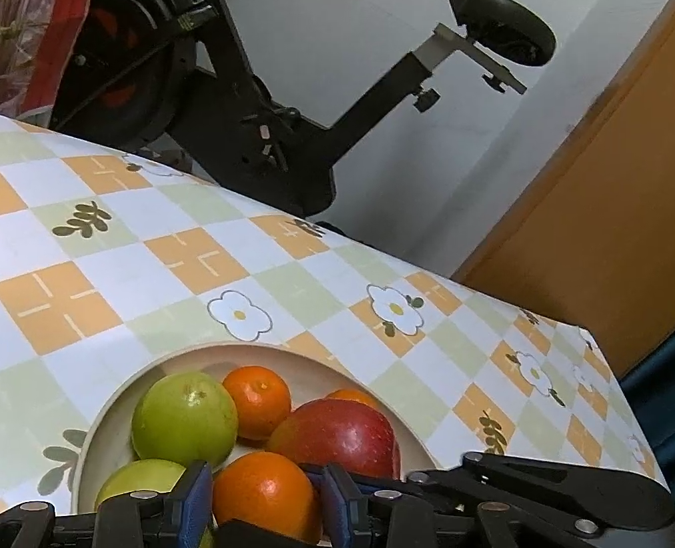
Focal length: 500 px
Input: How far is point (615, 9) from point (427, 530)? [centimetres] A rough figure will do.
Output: about 131 centimetres
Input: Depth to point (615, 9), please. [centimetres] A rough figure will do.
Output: about 95 centimetres
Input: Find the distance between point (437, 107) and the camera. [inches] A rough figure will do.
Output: about 46 inches
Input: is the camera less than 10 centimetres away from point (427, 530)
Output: yes
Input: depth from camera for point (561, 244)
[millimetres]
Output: about 645 millimetres
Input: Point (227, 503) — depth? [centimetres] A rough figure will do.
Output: about 14 centimetres
